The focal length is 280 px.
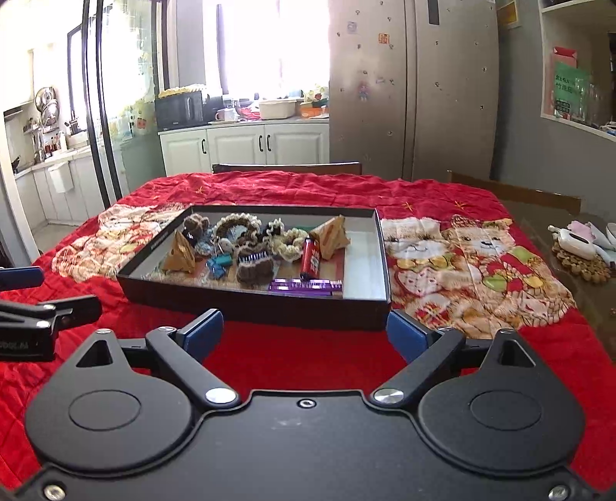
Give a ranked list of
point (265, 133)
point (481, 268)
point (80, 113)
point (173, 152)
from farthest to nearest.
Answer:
point (80, 113) > point (173, 152) > point (265, 133) > point (481, 268)

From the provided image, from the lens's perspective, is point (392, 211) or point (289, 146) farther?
point (289, 146)

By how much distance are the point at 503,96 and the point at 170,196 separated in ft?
5.404

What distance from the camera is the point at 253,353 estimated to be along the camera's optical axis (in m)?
0.255

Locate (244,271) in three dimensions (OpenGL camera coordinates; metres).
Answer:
(-0.070, -0.034, -0.321)

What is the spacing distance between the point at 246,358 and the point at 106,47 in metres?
2.348

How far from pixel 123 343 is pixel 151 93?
256.6 centimetres

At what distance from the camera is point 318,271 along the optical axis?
350 mm

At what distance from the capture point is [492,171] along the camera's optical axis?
1363mm

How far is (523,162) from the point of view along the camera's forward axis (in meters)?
1.056

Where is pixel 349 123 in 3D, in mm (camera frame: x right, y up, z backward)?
(220, 609, -1372)

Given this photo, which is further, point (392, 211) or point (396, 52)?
point (396, 52)

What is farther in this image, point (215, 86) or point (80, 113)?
point (80, 113)

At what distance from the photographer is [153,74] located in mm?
1888

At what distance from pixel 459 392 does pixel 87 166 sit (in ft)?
9.524

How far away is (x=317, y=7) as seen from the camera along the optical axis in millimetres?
1682

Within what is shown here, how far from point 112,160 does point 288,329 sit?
201.8 centimetres

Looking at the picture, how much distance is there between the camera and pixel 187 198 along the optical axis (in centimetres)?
61.9

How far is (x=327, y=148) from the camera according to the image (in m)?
1.807

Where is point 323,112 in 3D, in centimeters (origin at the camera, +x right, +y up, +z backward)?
(11.8, 88.7, -182.3)

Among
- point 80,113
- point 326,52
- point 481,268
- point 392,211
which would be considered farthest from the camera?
point 80,113

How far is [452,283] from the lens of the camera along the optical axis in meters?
0.328

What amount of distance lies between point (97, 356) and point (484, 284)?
39.4 cm
